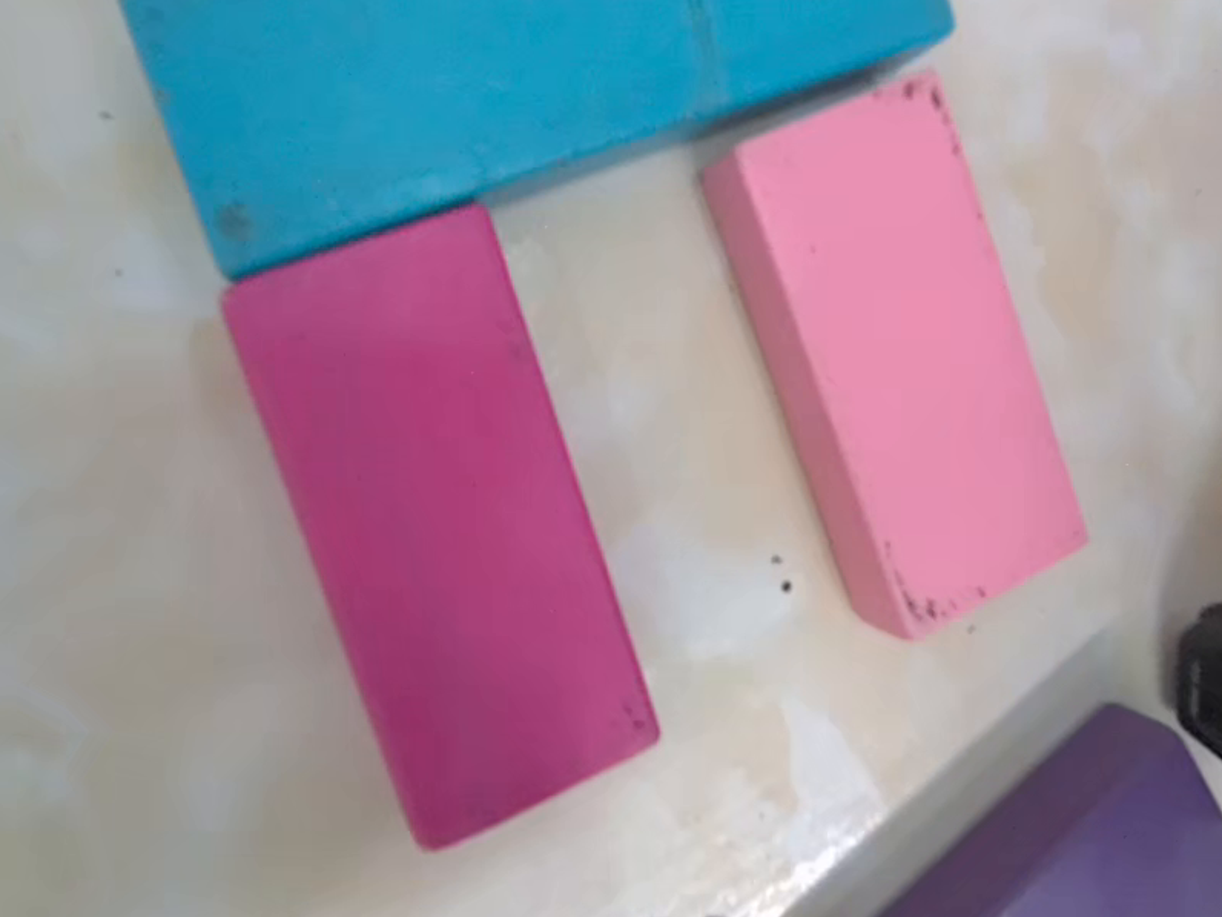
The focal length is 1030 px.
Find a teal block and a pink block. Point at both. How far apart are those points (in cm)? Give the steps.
Teal block: at (444, 51), depth ≈ 11.0 cm
Pink block: at (383, 338), depth ≈ 10.8 cm
Difference in the image plane ≈ 2.9 cm
Depth difference = 11.0 - 10.8 = 0.2 cm
Straight-line distance = √(difference in the image plane² + depth difference²) = √(2.9² + 0.2²) = 2.9 cm
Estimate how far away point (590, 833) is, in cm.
13.0
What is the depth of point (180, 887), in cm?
11.6
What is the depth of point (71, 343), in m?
0.113
